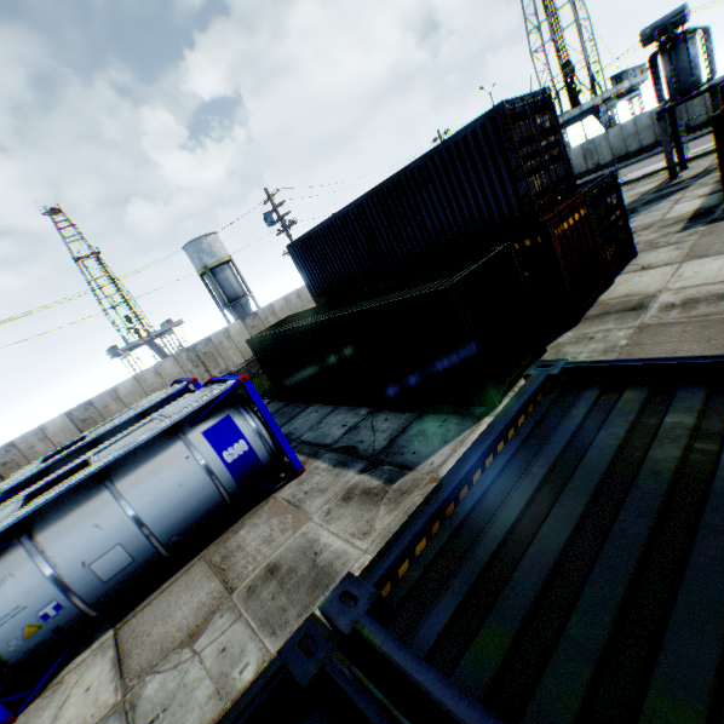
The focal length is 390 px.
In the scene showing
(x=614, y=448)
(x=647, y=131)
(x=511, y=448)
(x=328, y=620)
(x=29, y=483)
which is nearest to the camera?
(x=328, y=620)

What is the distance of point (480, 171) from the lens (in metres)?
10.7

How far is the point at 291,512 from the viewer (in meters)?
8.76

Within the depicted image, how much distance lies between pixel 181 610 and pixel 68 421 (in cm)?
1821

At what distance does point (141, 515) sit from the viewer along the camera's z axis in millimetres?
8071

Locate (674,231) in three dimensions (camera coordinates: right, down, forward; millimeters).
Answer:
(11245, -4651, 13839)

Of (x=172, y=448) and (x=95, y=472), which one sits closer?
(x=95, y=472)

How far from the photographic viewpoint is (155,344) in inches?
3108

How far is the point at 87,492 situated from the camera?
7870 mm

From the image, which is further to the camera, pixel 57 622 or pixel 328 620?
pixel 57 622

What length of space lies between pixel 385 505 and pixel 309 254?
44.8 ft

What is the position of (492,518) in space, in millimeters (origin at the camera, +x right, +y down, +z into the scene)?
(746, 899, 2190)

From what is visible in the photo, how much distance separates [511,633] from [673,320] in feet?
32.1

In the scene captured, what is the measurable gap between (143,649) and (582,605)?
8.34m

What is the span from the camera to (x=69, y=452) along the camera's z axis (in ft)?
38.1

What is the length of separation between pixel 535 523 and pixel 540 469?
41cm

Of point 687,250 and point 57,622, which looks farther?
point 687,250

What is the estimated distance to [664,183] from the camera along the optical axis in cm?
2172

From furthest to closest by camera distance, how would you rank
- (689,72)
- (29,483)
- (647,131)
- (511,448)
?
(647,131)
(689,72)
(29,483)
(511,448)

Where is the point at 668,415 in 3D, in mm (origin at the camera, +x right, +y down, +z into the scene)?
(1827, 324, 2275)

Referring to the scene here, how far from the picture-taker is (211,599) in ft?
24.0

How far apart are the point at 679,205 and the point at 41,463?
85.2ft

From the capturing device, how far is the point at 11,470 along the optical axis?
19457mm
